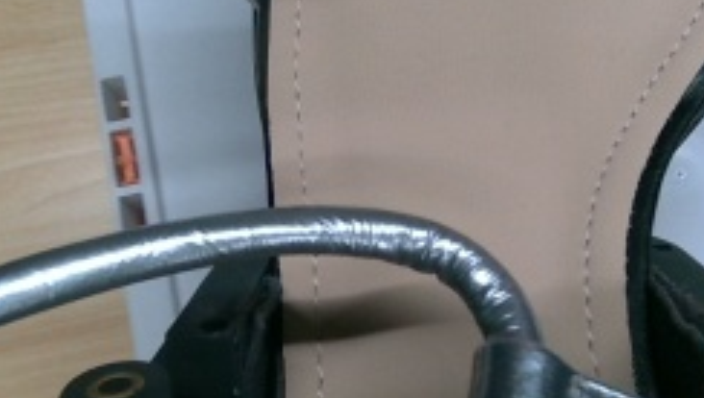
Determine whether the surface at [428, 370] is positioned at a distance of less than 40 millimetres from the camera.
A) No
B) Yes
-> A
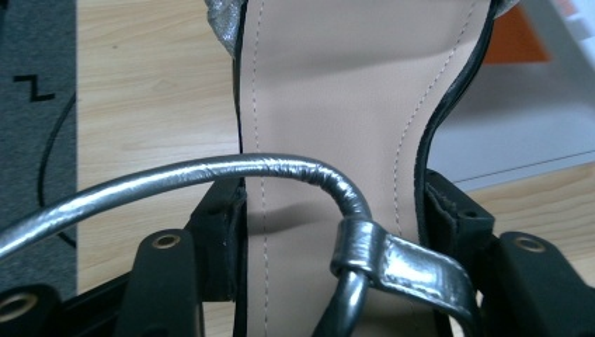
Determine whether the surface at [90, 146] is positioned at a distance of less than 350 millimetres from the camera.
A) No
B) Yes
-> B
